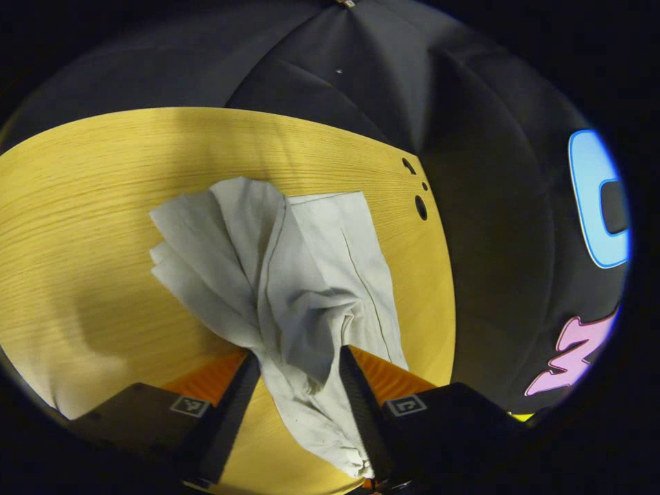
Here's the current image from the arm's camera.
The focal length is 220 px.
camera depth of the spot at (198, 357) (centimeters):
10.1
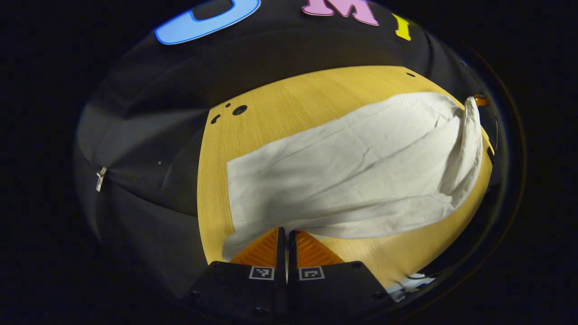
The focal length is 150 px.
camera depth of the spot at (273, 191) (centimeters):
22.9
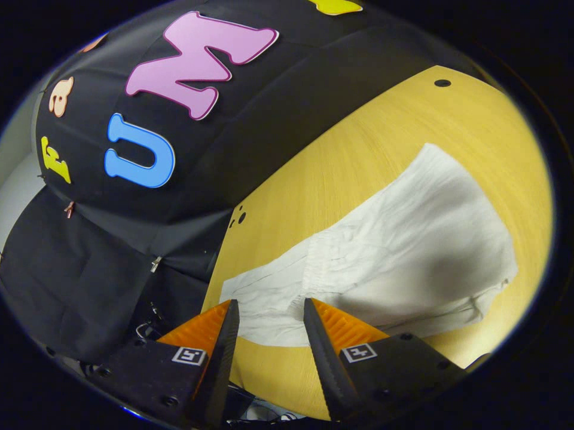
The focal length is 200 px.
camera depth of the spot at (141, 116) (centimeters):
39.5
